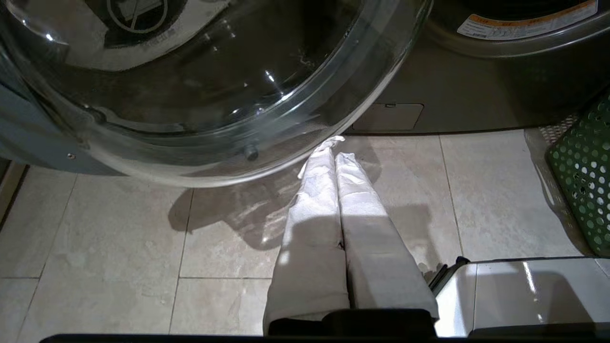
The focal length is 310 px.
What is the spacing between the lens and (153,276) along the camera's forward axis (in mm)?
721

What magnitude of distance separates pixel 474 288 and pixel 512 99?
1.656 feet

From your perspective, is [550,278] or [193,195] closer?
[550,278]

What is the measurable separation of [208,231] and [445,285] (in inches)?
21.25

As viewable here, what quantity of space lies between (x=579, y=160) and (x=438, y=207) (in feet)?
1.057

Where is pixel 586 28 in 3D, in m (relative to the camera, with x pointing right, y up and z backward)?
(0.522, 0.274, -0.571)

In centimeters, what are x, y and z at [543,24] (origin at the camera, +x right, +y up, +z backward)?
(44.8, 28.5, -57.6)

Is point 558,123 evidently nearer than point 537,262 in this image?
No

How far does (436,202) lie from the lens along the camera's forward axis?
77.8cm

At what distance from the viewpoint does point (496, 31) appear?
58.6 centimetres

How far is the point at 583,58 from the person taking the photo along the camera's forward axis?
62.7 centimetres

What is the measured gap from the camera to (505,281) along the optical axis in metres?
0.464

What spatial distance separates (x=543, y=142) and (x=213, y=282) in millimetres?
938

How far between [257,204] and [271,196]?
4.2 cm

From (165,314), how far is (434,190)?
27.80 inches

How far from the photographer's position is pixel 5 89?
0.246 m

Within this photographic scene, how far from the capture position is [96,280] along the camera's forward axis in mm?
722

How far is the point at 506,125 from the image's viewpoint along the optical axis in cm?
82.9

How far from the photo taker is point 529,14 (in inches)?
22.16

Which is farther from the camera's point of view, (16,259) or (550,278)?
(16,259)

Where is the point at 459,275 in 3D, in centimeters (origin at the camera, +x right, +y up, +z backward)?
(23.5, -15.3, -47.0)
